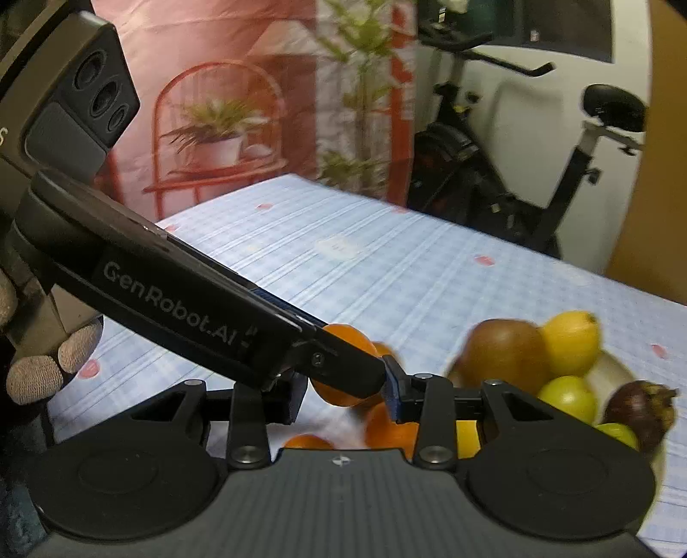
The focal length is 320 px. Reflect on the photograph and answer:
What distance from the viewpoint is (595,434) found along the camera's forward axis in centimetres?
4.8

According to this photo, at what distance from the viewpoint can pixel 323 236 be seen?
15.95 inches

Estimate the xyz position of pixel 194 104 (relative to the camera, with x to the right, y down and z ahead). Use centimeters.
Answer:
(-40.7, -49.4, 72.3)

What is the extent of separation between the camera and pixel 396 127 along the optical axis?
1.053 meters

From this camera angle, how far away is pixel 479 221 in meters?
1.083

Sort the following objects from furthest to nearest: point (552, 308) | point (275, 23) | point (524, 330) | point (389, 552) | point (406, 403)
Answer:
1. point (275, 23)
2. point (552, 308)
3. point (524, 330)
4. point (406, 403)
5. point (389, 552)

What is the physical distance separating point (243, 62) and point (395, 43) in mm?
527

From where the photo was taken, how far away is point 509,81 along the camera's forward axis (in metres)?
0.989

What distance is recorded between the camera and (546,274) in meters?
0.340

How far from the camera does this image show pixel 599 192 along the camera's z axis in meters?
0.812

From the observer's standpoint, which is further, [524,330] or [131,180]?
[131,180]

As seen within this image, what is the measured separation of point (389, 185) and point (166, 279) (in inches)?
46.78

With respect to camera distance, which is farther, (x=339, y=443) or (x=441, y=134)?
(x=441, y=134)

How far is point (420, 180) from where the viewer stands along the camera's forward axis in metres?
1.246

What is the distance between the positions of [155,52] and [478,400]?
3.188 ft

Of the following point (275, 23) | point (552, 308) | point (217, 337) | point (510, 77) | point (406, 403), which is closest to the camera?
point (217, 337)

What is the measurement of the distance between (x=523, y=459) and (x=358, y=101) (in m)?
1.101

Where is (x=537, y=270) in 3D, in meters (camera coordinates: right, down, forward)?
(0.246, -0.015, 0.347)

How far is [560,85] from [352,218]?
105.8 centimetres

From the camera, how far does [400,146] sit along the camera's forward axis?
1097 mm

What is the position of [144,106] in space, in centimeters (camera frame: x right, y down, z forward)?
(-53.2, -47.7, 65.0)

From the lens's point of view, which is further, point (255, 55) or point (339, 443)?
point (255, 55)

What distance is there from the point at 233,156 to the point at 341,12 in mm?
585
